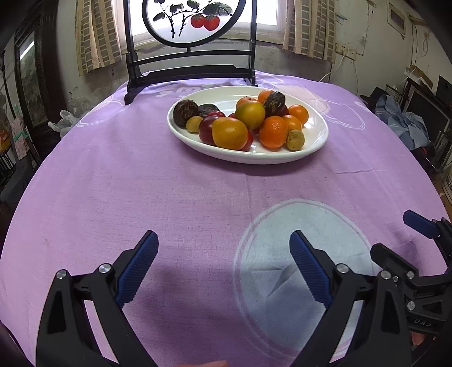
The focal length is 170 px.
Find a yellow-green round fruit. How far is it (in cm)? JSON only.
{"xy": [250, 112], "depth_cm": 20.0}
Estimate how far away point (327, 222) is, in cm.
15.9
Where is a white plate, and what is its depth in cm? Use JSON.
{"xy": [225, 97], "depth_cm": 33.0}
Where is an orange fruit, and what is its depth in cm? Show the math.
Position in the image: (273, 130)
Edge pixels: (259, 128), (287, 135)
Apparent size = √((287 - 259)² + (135 - 128)²) = 29 px
Actual size ≈ 3.6 cm
Depth = focal length · actual size / apparent size = 170 · 3.6 / 29 = 21.1 cm
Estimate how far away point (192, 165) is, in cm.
21.2
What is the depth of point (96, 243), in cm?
13.8
